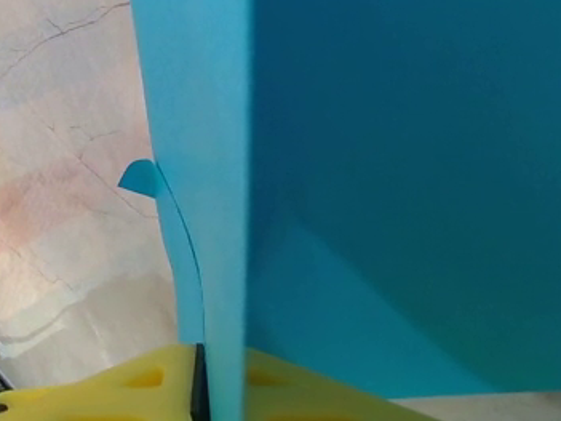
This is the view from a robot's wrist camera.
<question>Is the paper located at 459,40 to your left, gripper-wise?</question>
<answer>No.</answer>
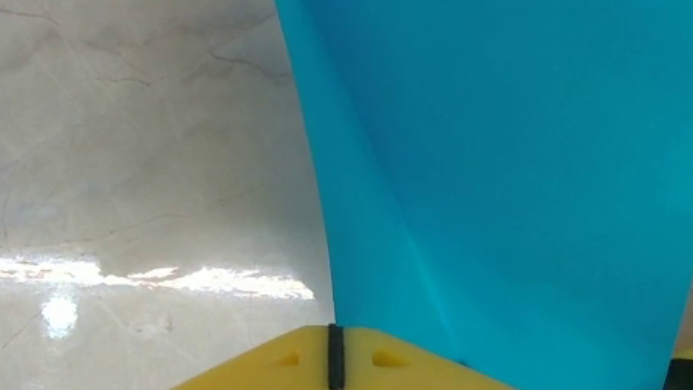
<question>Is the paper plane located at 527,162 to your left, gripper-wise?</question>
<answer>No.</answer>
